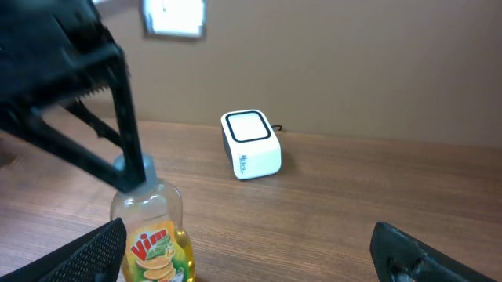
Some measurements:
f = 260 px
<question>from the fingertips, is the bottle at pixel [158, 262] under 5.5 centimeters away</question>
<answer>Nope</answer>
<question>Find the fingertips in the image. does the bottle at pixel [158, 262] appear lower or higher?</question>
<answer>Lower</answer>
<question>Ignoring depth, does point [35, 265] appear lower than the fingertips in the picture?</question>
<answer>Yep</answer>
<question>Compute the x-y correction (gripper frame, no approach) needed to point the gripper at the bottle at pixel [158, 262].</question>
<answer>6.9 centimeters to the left / 9.3 centimeters down</answer>
